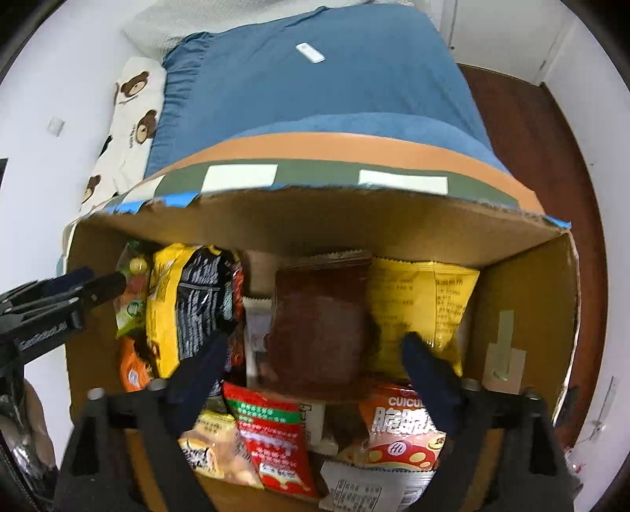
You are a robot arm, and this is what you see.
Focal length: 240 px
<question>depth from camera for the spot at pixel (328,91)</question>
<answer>The camera is 0.589 m from the spot at pixel (328,91).</answer>
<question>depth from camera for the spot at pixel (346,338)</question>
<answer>The camera is 0.128 m from the spot at pixel (346,338).</answer>
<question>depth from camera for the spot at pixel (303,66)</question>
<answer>The camera is 0.620 m from the spot at pixel (303,66).</answer>
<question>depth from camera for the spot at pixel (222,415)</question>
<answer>The camera is 0.134 m from the spot at pixel (222,415).</answer>
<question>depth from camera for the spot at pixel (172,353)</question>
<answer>The camera is 0.166 m from the spot at pixel (172,353).</answer>
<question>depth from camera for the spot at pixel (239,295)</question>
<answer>The camera is 0.176 m from the spot at pixel (239,295).</answer>
